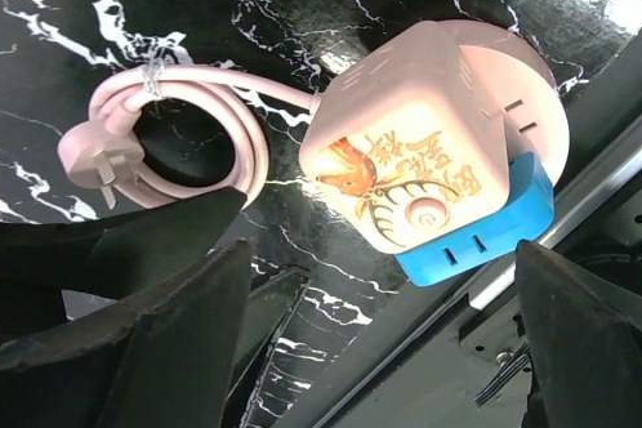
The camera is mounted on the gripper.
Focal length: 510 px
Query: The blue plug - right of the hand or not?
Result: yes
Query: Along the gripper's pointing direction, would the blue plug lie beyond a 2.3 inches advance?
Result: no
